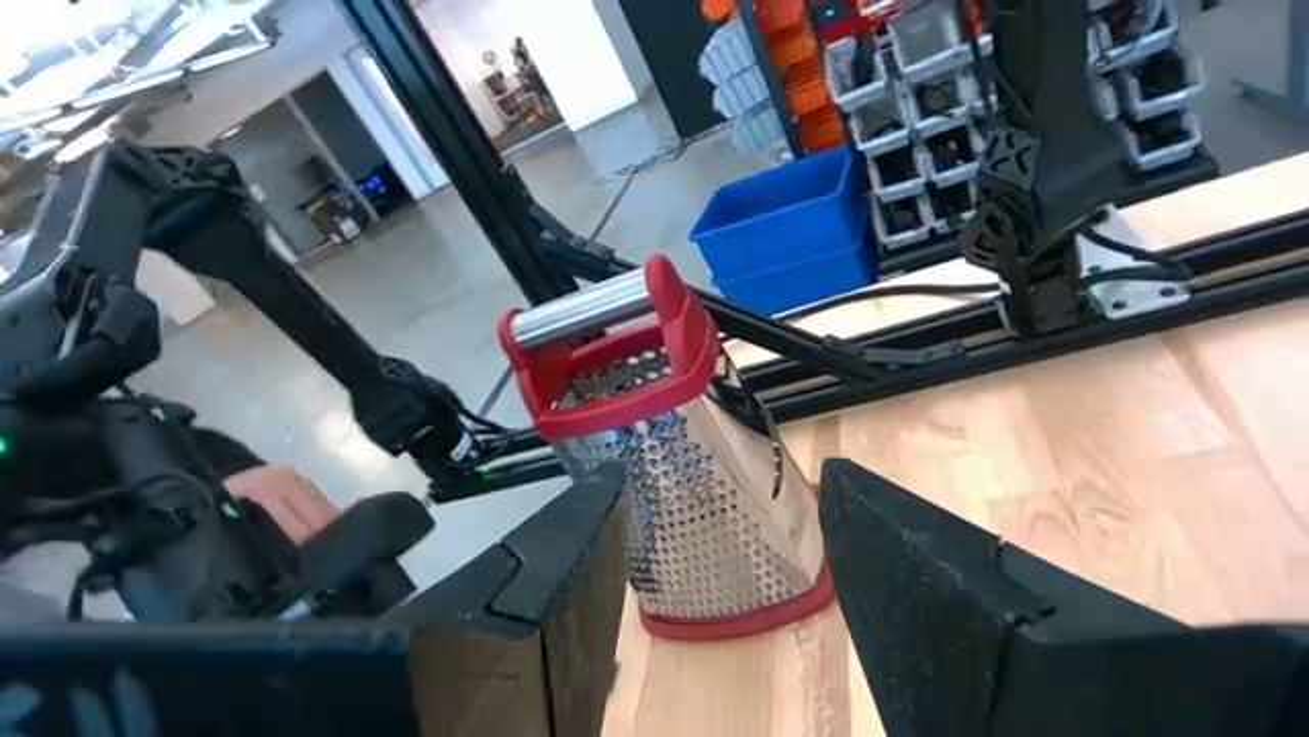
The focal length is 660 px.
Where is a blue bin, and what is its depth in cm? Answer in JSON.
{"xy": [784, 215], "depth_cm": 207.3}
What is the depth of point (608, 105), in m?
4.981
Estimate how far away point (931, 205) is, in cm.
199.0
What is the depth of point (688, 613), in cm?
45.2
